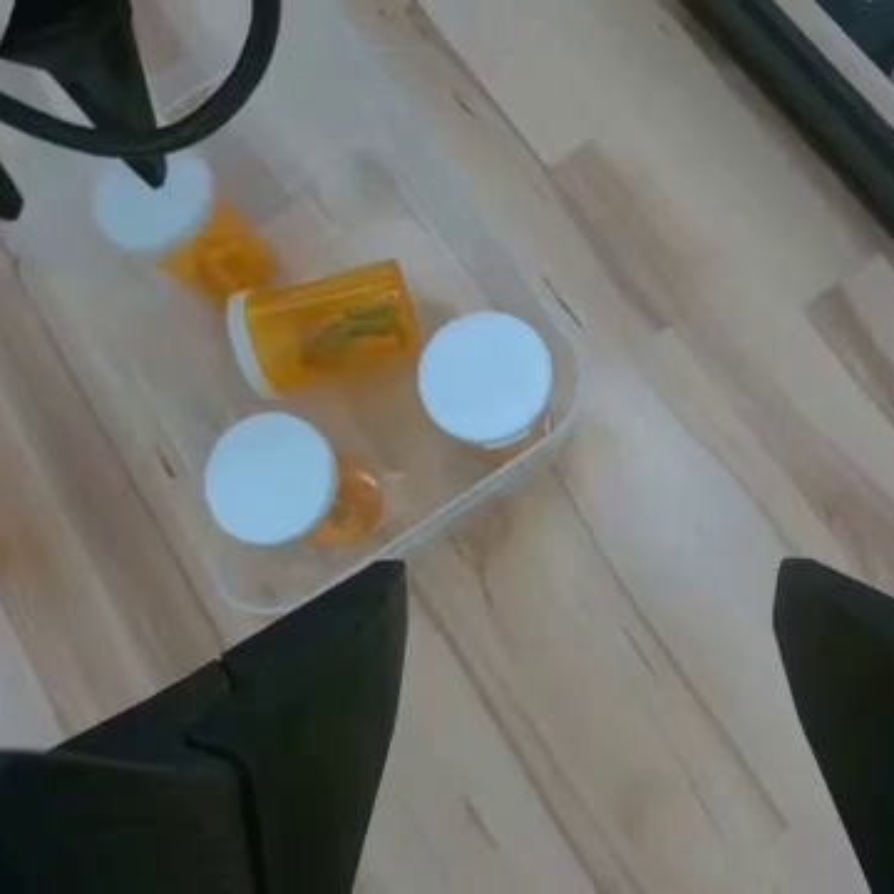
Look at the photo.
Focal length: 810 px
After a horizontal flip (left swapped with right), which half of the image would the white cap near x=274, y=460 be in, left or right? right
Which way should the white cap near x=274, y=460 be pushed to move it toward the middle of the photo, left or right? right
